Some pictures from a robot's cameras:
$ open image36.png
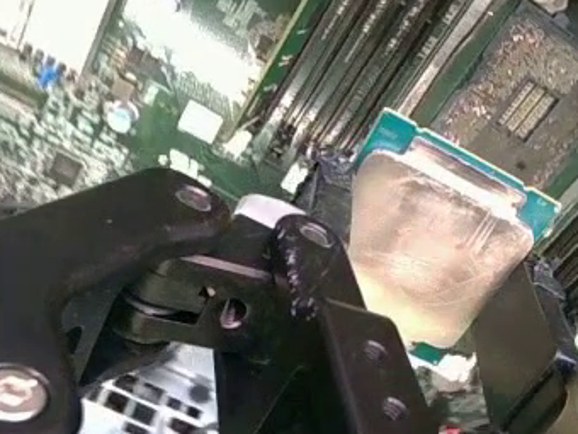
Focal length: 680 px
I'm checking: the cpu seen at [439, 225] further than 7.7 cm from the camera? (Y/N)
Y
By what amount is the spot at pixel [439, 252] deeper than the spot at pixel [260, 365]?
around 3.7 cm
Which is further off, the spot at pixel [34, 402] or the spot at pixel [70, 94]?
the spot at pixel [70, 94]
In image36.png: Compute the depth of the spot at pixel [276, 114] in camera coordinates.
around 24.4 cm
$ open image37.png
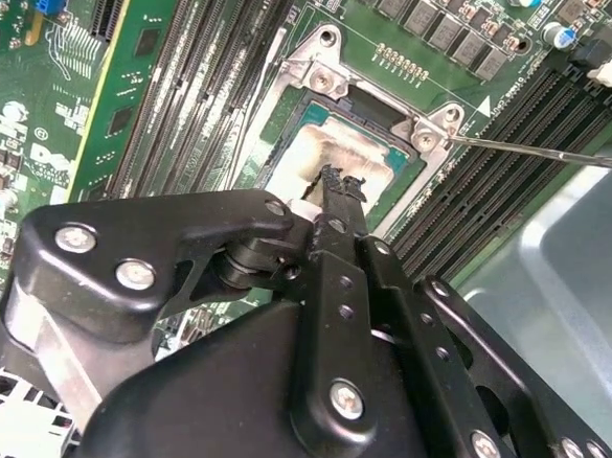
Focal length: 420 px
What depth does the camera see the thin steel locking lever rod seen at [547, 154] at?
around 11.7 cm
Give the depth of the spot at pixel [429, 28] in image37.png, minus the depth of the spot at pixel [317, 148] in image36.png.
-10.8 cm
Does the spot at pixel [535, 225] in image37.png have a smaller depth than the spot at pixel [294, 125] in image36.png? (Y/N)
Y
